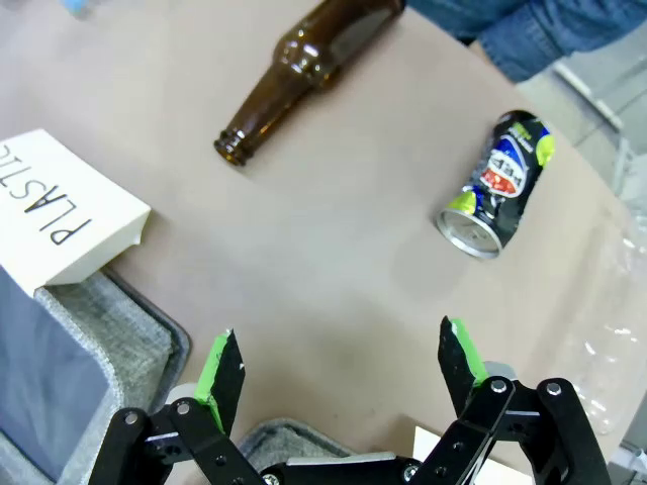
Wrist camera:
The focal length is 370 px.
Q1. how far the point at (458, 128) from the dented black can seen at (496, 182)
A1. Around 48 millimeters

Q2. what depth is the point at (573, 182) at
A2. Around 230 millimeters

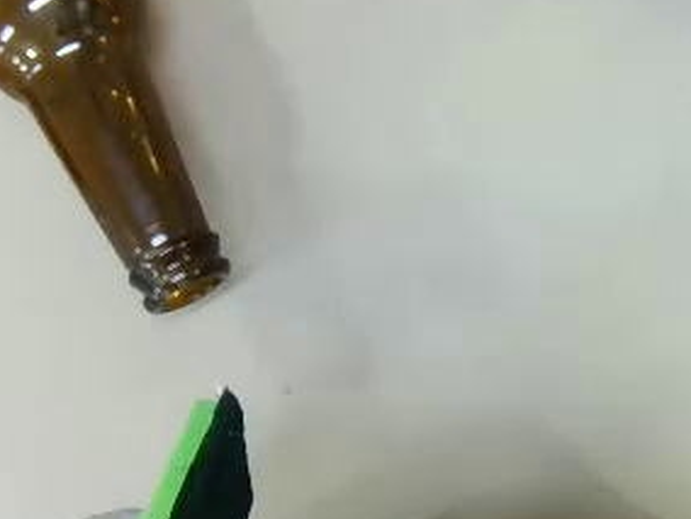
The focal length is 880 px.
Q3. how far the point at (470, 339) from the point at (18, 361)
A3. Around 132 millimeters

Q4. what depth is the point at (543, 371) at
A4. Around 205 millimeters

